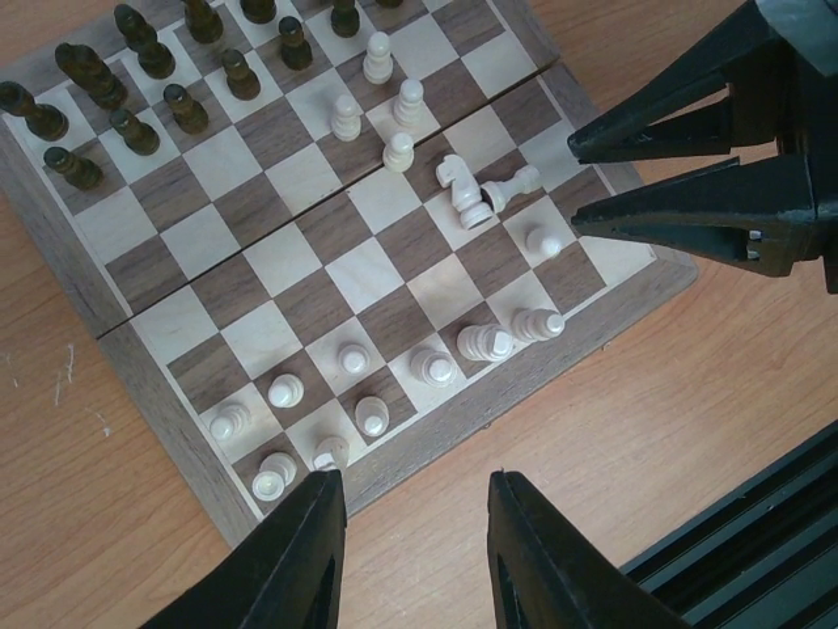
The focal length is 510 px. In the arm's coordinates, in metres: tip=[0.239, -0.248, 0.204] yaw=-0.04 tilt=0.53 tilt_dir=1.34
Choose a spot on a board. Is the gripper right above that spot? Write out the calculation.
Board: pixel (252, 274)
Where the gripper would land: (383, 415)
Error right in the picture ~ -0.066 m
Error up in the picture ~ 0.069 m
Picture right, in the arm's axes = (cos(yaw), sin(yaw)) = (cos(-0.04), sin(-0.04)) = (0.999, -0.040)
Picture up, in the arm's axes = (-sin(yaw), cos(yaw)) = (0.040, 0.999)
Move = error right * picture right + error up * picture up = -0.066 * (0.999, -0.040) + 0.069 * (0.040, 0.999) = (-0.063, 0.072) m
New position = tip + move = (0.239, -0.248) + (-0.063, 0.072) = (0.176, -0.176) m
Distance to move = sqrt((-0.063)**2 + 0.072**2) = 0.096 m
Lined up (within 0.02 m)? 0.096 >= 0.02, so no
